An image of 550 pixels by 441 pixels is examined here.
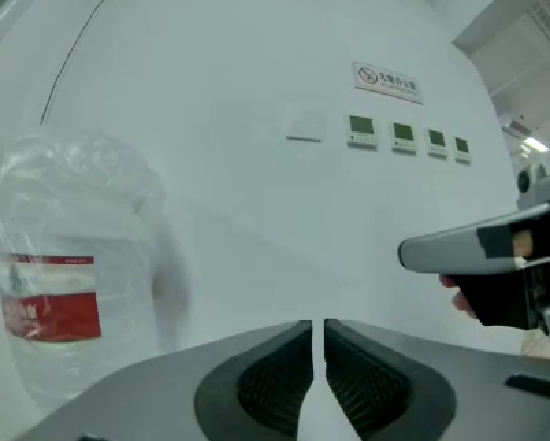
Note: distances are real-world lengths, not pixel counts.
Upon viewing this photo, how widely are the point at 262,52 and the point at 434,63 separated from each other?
2.119 feet

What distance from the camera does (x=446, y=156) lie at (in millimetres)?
463

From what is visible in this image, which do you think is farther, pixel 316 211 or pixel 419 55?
pixel 419 55

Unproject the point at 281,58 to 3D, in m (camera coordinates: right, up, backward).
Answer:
(-0.001, 0.433, -0.478)

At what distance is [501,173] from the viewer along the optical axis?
47.5 centimetres

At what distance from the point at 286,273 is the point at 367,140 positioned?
36.6cm

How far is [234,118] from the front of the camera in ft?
1.46

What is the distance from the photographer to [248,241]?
410 mm

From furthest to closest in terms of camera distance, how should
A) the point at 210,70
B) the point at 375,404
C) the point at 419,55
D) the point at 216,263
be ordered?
the point at 419,55
the point at 210,70
the point at 216,263
the point at 375,404

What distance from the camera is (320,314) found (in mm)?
391

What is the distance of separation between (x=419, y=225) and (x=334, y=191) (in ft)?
0.78

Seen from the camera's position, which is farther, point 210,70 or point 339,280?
point 210,70

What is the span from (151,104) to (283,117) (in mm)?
320

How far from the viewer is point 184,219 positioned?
411mm

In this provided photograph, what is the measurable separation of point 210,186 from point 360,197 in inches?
12.69

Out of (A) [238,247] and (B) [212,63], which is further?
(B) [212,63]

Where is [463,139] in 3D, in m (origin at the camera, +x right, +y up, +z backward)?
(0.601, 0.282, -0.479)

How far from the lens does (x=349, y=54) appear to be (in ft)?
1.63

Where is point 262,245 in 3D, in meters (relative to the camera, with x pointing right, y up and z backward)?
(-0.026, -0.050, -0.410)

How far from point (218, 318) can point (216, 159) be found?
0.32 m

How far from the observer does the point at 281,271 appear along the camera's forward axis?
1.322ft

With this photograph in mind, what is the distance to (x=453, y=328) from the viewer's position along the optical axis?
386 mm

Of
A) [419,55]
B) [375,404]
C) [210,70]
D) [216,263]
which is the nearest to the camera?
[375,404]
